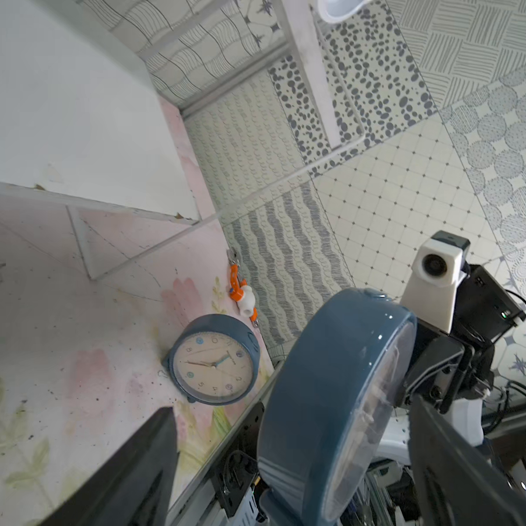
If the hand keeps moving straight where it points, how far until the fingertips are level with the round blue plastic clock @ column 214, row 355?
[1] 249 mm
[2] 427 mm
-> 1
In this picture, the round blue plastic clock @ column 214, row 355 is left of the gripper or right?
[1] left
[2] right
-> 1
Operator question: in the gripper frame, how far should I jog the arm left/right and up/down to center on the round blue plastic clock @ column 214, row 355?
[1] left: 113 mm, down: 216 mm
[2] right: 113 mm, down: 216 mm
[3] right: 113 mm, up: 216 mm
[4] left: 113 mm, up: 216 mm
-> 1
